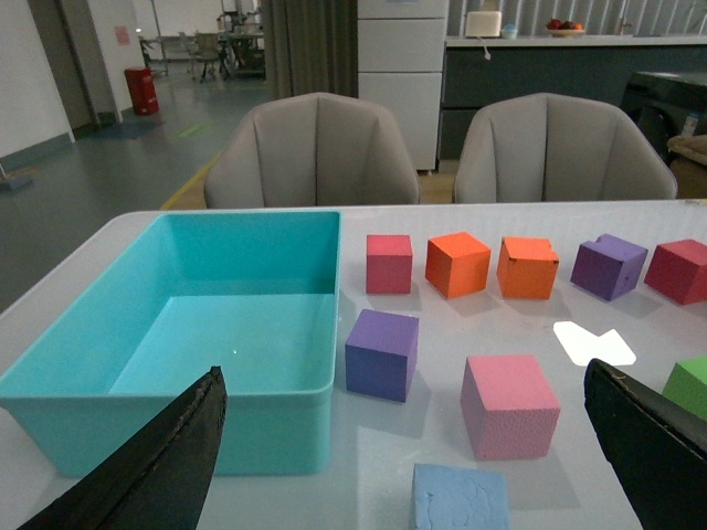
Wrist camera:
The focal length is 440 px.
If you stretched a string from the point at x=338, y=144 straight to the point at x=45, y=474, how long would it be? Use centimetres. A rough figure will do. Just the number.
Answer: 85
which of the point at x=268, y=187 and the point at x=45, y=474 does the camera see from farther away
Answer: point at x=268, y=187
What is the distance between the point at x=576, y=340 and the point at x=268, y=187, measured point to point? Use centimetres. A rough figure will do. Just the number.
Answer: 78
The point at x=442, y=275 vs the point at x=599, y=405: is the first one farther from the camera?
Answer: Yes
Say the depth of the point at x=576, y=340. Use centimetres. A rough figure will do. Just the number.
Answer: 50
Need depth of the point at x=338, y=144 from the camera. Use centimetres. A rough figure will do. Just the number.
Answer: 104
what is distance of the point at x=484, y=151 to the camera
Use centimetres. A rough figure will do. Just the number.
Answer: 103
